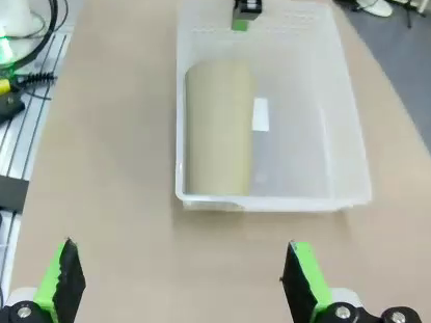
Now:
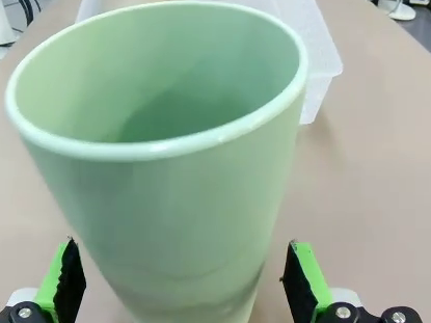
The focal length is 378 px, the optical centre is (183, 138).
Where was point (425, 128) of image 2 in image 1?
[406, 217]
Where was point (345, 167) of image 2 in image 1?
[354, 249]
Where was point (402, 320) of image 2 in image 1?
on the gripper
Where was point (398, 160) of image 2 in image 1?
[386, 245]
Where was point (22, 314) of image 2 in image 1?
on the gripper
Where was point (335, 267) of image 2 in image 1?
hidden
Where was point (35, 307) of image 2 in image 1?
on the gripper
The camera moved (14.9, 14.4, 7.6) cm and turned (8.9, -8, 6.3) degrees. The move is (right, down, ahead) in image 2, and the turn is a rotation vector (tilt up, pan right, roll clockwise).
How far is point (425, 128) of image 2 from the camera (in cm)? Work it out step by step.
In image 1: (406, 217)
Lens distortion: too large to triangulate
Depth ≈ 30.1 cm
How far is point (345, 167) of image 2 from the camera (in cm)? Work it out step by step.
In image 1: (354, 249)
Lens distortion: too large to triangulate
Depth ≈ 27.7 cm
